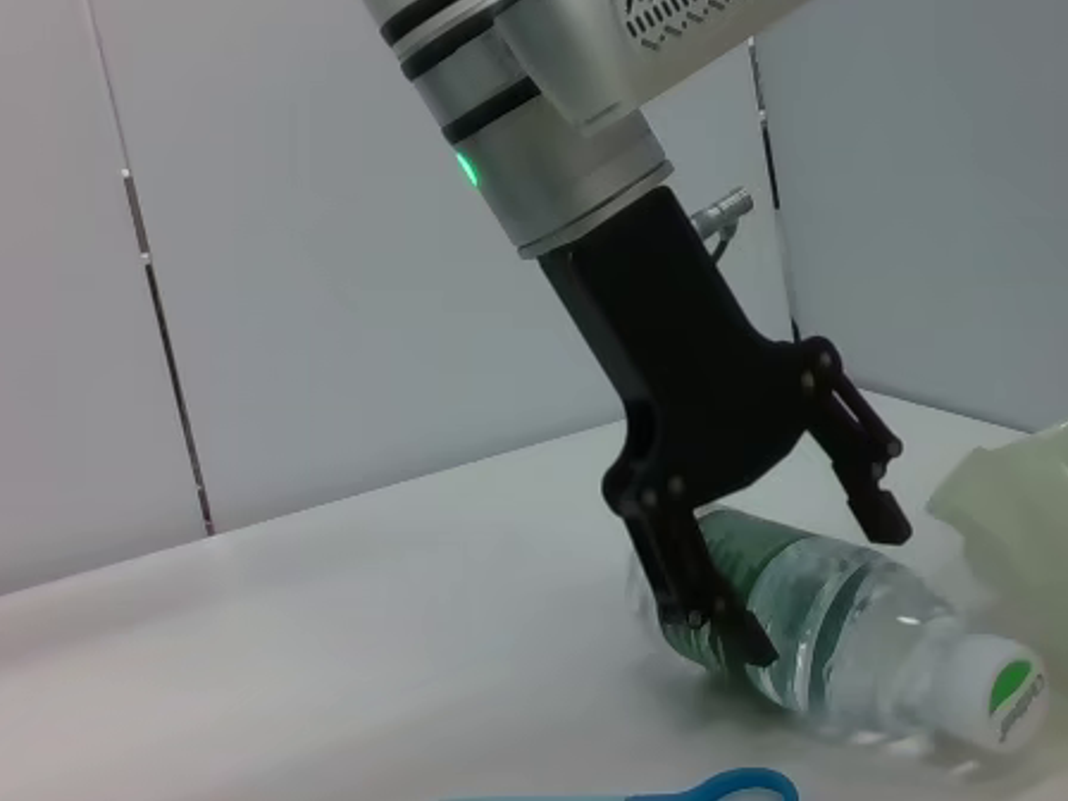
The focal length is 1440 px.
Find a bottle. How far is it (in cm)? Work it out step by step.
Position in the image: (883, 661)
Endpoints: (802, 714), (883, 555)
Apparent span = sqrt((883 - 802)^2 + (714 - 555)^2) = 178 px
Physical span: about 6.1 cm
Distance = focal length * physical span / apparent span = 1440 * 6.1 / 178 = 49.3 cm
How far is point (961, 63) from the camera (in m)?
0.77
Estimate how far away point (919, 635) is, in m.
0.47
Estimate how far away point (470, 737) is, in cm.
53.9
